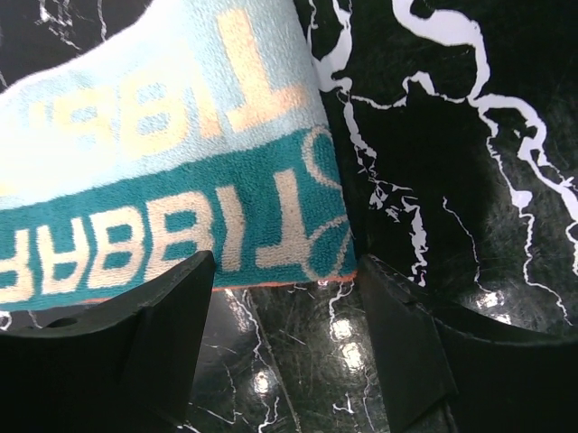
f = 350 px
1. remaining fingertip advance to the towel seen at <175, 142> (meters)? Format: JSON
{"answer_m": 0.044}
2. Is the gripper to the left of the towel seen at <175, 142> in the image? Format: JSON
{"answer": false}
